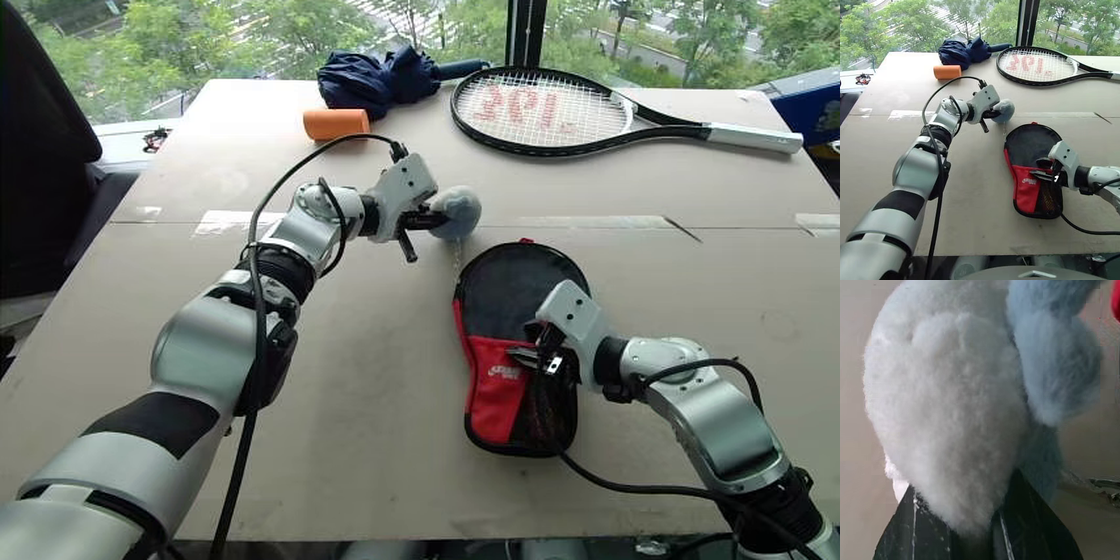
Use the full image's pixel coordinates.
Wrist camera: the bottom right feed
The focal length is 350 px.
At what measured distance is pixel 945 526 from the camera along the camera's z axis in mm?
61

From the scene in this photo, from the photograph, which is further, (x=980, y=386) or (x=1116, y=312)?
(x=1116, y=312)

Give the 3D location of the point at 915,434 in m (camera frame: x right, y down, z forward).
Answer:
(-0.012, 0.003, 0.067)

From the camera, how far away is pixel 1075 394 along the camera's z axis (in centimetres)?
7.0

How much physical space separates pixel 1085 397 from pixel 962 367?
0.078 ft

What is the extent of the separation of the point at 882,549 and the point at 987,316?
53mm

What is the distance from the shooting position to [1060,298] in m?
0.07

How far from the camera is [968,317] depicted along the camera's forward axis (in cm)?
7.7

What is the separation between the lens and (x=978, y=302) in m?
0.08

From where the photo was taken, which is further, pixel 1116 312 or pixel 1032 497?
pixel 1116 312

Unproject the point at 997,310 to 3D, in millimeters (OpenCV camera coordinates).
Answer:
(4, -24, 82)

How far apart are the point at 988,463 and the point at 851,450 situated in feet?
0.29

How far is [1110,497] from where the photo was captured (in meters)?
0.12

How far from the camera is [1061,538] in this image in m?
0.06

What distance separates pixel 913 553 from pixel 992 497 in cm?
1.8

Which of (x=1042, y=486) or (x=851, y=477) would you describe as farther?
(x=851, y=477)

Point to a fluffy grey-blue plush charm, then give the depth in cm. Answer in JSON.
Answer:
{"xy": [947, 402], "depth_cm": 6.6}

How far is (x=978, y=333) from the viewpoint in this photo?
0.07m
